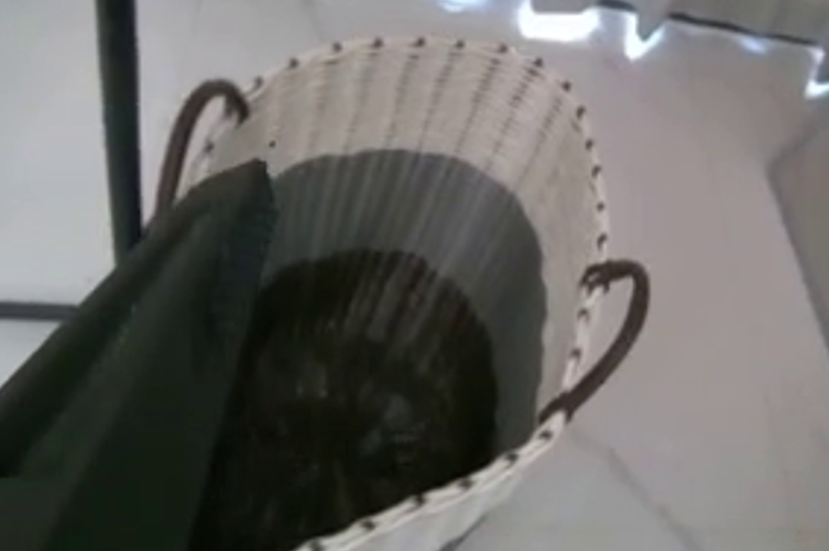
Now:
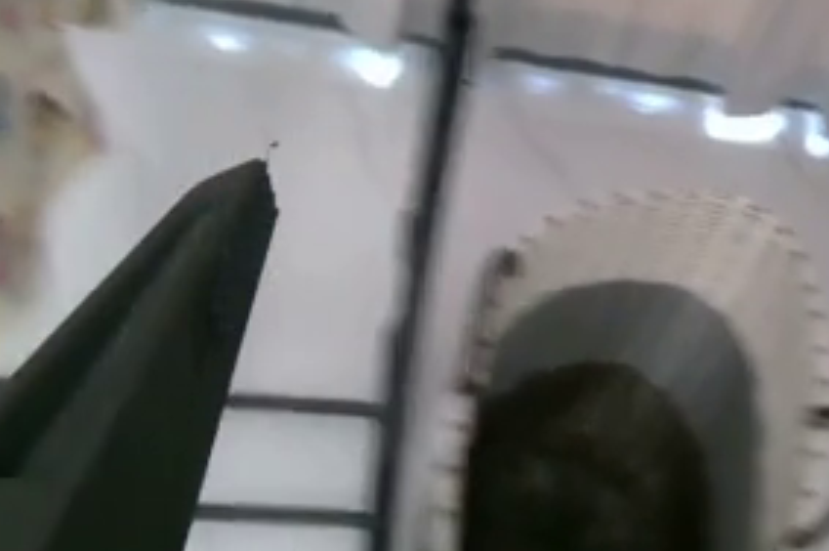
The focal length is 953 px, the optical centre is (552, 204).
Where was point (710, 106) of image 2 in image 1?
[522, 4]
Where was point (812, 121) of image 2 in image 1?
[630, 22]
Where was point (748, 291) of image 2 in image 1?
[531, 156]
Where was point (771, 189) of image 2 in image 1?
[584, 88]
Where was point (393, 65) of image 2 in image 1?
out of view
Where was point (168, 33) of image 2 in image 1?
out of view
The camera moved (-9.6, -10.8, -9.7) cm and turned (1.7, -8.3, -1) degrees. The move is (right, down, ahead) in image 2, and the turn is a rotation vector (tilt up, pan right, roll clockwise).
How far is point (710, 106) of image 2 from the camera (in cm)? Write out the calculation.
In image 1: (522, 4)
Lens distortion: small
Corrected for the turn = (522, 4) rotated by (-1.7, 8.3, 1) degrees = (664, 33)
Disparity in y = 33 - 106 = -73 px
Pixels from centre = 33 - 204 = -171 px
Depth = (focal length * move down - pixels from centre * move ahead) / disparity = (953 * (-10.8) - (-171) * (-9.7)) / (-73) = (-10292.4 - 1658.7) / (-73) = -11951.1 / (-73) = 163.7 cm
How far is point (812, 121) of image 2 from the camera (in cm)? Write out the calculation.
In image 1: (630, 22)
Lens distortion: small
Corrected for the turn = (630, 22) rotated by (-1.7, 8.3, 1) degrees = (774, 50)
Disparity in y = 50 - 121 = -71 px
Pixels from centre = 50 - 204 = -154 px
Depth = (focal length * move down - pixels from centre * move ahead) / disparity = (953 * (-10.8) - (-154) * (-9.7)) / (-71) = (-10292.4 - 1493.8) / (-71) = -11786.2 / (-71) = 166.0 cm
